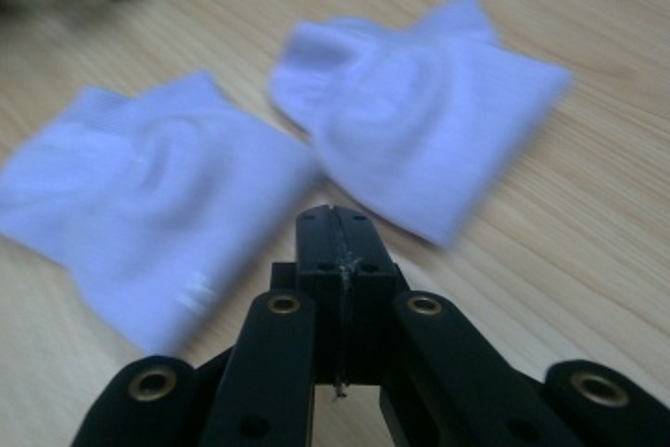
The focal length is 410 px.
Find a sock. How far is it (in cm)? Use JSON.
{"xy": [419, 105], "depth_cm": 14.8}
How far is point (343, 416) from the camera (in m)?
0.112
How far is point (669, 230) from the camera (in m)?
0.142
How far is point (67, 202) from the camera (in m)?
0.148
